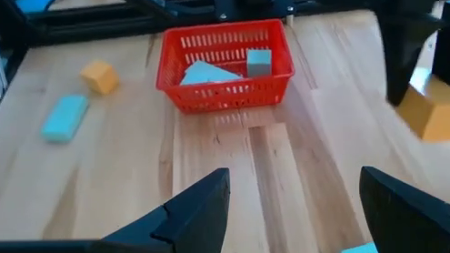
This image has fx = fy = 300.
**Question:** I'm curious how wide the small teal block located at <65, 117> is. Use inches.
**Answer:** 1.5

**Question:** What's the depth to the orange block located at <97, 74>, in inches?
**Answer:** 14.8

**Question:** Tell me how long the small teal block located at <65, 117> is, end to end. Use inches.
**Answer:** 2.6

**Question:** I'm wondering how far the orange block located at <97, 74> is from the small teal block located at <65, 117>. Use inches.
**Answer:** 2.6

